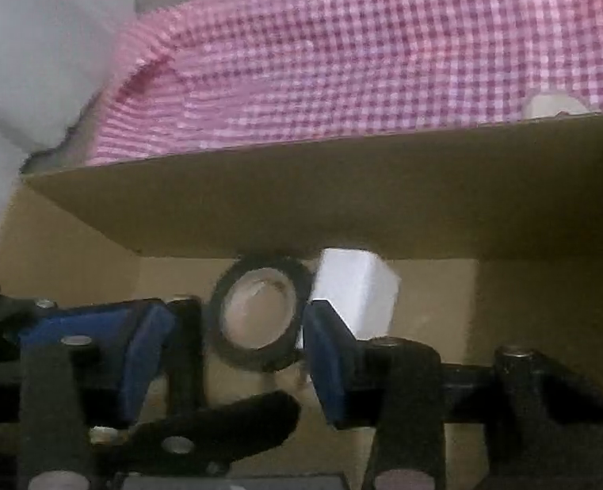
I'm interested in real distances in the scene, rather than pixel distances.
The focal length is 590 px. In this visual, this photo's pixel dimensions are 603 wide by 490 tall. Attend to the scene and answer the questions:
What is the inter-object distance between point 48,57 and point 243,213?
3.706 feet

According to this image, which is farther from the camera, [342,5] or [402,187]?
[342,5]

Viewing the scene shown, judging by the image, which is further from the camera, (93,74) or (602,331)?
(93,74)

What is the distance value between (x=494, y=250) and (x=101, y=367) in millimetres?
213

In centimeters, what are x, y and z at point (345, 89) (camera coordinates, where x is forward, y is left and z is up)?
(36.2, -2.9, 9.7)

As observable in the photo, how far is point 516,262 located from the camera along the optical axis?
0.270 meters

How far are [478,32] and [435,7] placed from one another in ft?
0.103

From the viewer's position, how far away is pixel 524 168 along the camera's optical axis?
19.6 cm

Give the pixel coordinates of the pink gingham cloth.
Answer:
(475, 6)

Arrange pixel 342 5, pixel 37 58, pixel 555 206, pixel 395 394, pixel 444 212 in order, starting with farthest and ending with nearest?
1. pixel 37 58
2. pixel 342 5
3. pixel 444 212
4. pixel 555 206
5. pixel 395 394

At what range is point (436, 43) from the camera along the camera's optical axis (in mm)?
339

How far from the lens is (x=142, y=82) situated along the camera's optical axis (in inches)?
17.72

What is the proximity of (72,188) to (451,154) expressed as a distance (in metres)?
0.200

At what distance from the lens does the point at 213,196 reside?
0.275 metres

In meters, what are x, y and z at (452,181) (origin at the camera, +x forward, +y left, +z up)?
(0.216, -0.057, 0.022)

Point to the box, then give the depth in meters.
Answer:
(396, 189), 0.231 meters

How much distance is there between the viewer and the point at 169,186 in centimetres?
27.4

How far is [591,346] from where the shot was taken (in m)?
0.239

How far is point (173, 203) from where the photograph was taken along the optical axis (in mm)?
290
